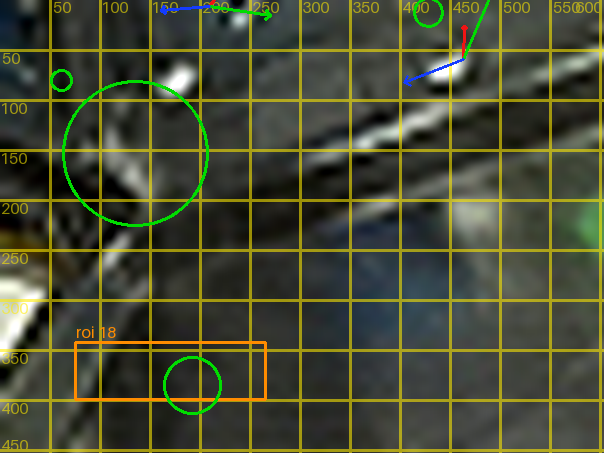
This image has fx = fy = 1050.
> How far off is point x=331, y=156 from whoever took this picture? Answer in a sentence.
The z-distance from the camera to point x=331, y=156 is 25.2 inches.
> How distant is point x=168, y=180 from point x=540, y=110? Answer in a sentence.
As the crow flies, point x=540, y=110 to point x=168, y=180 is 12.0 inches.
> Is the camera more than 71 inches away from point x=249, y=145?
No
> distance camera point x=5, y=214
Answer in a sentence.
Point x=5, y=214 sits 28.9 inches from the camera.
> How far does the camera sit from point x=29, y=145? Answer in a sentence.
The depth of point x=29, y=145 is 29.1 inches.
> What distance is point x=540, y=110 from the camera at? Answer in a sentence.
Point x=540, y=110 lies at roughly 23.7 inches from the camera.
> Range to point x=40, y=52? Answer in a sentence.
The distance from the camera to point x=40, y=52 is 31.4 inches.
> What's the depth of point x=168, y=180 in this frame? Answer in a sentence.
The depth of point x=168, y=180 is 31.3 inches.
